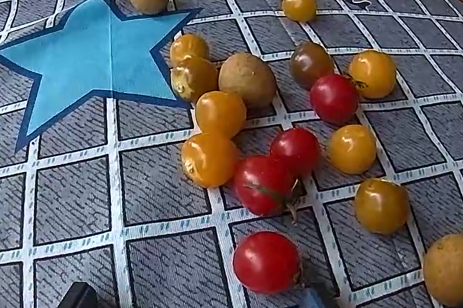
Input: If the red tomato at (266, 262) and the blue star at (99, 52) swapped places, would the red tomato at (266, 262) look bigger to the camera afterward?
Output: no
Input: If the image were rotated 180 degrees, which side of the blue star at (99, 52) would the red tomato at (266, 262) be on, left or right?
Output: left
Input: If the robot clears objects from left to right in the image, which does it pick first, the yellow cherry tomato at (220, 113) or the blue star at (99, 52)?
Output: the blue star
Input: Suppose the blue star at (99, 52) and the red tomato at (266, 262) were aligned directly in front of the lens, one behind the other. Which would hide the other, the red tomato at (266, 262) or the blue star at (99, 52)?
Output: the red tomato
